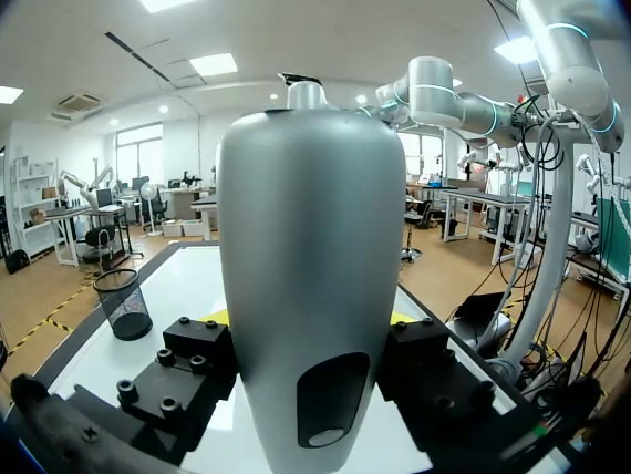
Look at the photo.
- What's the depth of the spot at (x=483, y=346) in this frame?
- Depth: 0.616 m.
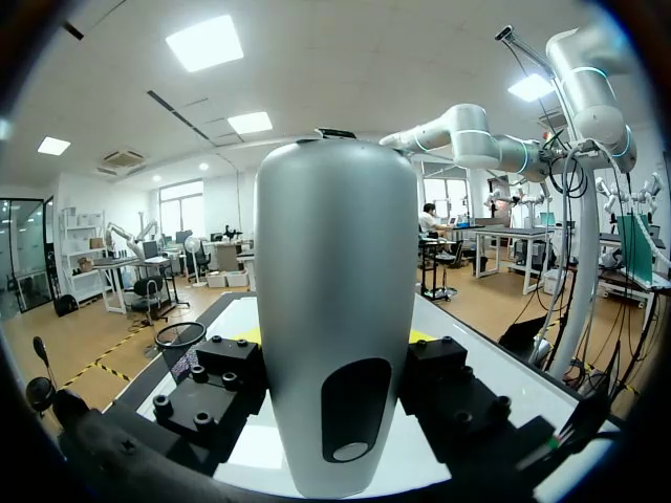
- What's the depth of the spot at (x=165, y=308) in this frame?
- Depth: 2.286 m.
